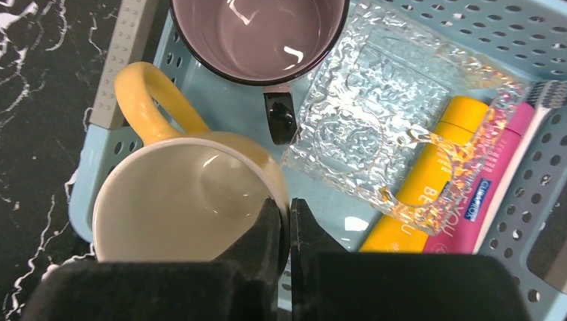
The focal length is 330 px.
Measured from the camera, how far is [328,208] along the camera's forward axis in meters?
0.266

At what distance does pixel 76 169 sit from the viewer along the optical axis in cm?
26.3

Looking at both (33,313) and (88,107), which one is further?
(88,107)

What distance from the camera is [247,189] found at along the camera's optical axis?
0.181 m

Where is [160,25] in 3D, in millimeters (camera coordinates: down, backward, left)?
(-78, -188, 70)

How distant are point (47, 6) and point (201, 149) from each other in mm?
187

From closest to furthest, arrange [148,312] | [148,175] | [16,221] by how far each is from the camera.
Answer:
[148,312] < [148,175] < [16,221]

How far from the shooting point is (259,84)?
0.164 meters

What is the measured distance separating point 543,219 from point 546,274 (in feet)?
0.123

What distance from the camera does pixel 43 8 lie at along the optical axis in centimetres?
24.2

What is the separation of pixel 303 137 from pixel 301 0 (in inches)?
4.07

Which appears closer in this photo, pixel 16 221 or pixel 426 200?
pixel 426 200

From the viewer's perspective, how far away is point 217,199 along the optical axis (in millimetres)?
183

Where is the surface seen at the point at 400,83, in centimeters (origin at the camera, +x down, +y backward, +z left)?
(-5.9, -24.9, -9.0)

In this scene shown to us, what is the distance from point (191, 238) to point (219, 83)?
0.128 m

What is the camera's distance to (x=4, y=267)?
0.277 meters

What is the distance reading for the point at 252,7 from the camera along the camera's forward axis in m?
0.236

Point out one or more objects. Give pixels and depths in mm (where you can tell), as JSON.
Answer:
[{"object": "yellow tube", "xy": [431, 174], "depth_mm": 235}, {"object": "toothbrush", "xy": [524, 139], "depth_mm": 233}, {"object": "mauve cup", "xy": [258, 24], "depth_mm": 239}, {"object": "glass mug", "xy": [370, 122]}, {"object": "yellow cup", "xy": [175, 205], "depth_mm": 168}]
